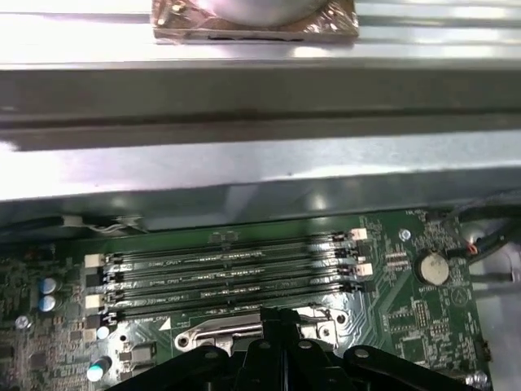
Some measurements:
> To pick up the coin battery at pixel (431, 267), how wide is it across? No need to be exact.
Around 0.02 meters
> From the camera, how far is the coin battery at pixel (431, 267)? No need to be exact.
Around 0.21 meters
